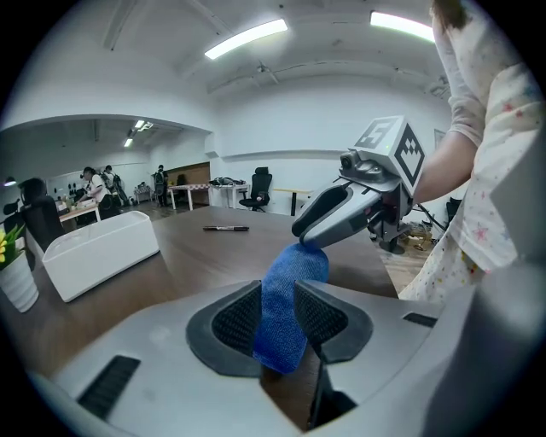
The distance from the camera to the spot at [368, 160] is 0.14m.
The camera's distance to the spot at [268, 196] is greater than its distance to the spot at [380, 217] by 2.59m.
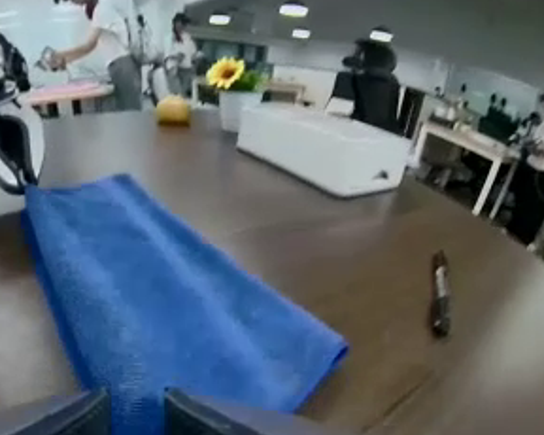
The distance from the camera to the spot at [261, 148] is 0.54m.
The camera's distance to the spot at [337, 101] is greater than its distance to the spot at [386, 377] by 2.74m.
